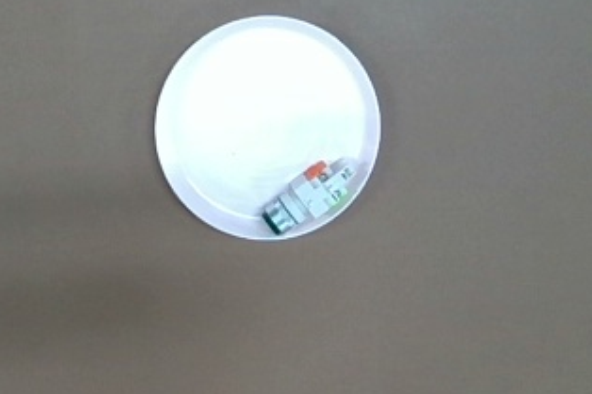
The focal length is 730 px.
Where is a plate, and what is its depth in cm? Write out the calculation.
Location: (244, 115)
Endpoints: (155, 128), (379, 128)
Span in the image = 379 - 155 = 224 px
Real span ≈ 18.5 cm
Distance = focal length × real span / span in the image = 730 × 18.5 / 224 = 60.3 cm
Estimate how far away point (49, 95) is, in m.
0.62
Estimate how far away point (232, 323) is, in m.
0.64
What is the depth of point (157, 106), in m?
0.60
